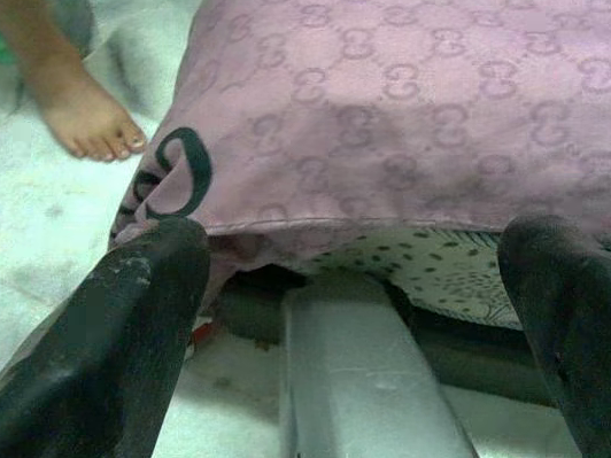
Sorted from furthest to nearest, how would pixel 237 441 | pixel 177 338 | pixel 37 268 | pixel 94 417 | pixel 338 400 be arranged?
pixel 37 268 → pixel 237 441 → pixel 338 400 → pixel 177 338 → pixel 94 417

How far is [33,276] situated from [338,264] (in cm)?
47.5

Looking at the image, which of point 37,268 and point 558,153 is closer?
point 558,153

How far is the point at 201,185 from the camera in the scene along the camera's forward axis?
0.597ft

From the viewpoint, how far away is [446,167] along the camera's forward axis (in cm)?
16.5

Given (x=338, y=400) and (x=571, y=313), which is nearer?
(x=571, y=313)

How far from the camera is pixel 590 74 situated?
6.14 inches

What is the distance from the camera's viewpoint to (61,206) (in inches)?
26.10

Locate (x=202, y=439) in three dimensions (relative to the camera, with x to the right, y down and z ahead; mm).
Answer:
(-113, 231, 528)

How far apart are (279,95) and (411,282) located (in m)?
0.196

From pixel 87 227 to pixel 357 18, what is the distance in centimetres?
57.6

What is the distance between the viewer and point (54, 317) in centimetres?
6.4

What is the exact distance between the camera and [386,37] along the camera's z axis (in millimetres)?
167

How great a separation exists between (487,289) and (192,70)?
0.222 m

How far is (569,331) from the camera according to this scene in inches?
2.89

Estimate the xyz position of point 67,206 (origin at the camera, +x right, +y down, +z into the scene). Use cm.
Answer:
(-33.0, -3.2, 66.3)

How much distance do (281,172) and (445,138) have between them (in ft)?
0.195

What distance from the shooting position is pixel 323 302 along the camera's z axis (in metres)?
0.278

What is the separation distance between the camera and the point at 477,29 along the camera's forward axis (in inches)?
6.65

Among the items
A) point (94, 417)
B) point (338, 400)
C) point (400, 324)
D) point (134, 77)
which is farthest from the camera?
point (134, 77)

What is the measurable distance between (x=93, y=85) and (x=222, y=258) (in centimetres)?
57.7

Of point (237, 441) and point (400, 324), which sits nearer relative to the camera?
point (400, 324)

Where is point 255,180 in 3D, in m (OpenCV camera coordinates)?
(-0.018, -0.018, 0.174)
